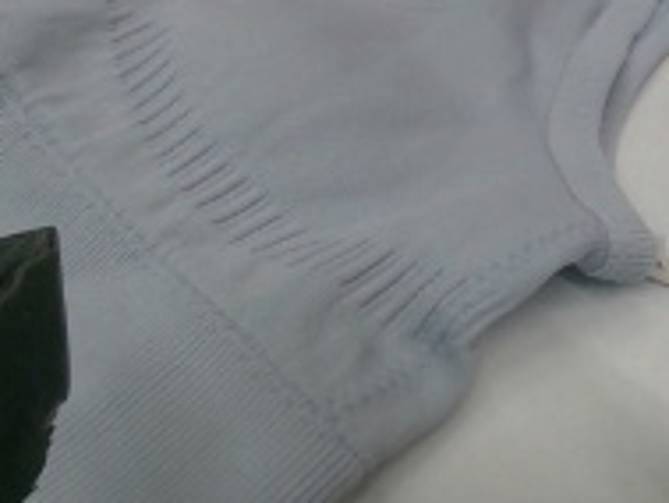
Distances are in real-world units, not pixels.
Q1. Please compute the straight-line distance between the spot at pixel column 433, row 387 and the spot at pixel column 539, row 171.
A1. approximately 6.6 centimetres

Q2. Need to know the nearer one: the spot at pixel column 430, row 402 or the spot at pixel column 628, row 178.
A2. the spot at pixel column 430, row 402

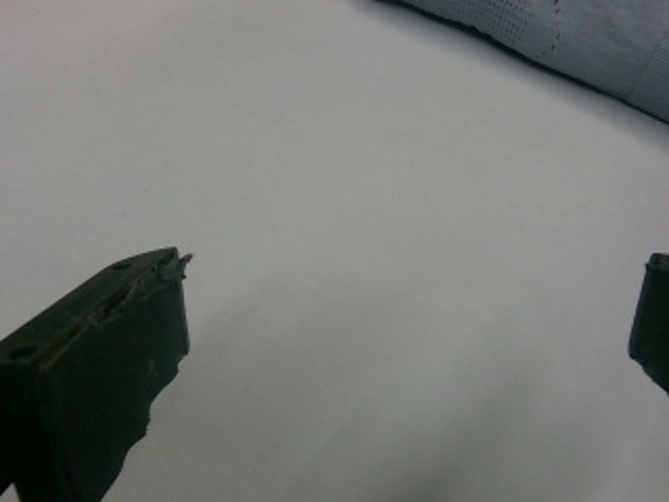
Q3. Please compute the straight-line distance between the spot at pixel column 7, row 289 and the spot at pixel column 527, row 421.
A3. approximately 18.7 centimetres

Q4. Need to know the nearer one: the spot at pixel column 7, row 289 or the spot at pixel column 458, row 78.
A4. the spot at pixel column 7, row 289

